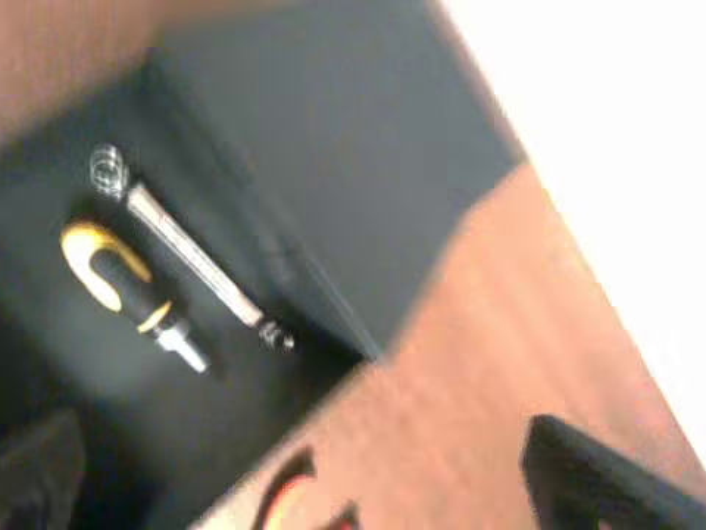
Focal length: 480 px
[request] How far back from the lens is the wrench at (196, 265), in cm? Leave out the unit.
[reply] 28.8
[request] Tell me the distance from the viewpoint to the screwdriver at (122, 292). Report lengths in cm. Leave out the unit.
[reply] 24.9
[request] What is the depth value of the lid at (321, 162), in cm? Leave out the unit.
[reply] 27.5
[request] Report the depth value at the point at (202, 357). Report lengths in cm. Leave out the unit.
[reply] 29.0
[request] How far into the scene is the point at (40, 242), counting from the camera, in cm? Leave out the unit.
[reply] 25.4
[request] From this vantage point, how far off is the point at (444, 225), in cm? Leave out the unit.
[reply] 38.2
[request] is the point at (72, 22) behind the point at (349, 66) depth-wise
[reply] No
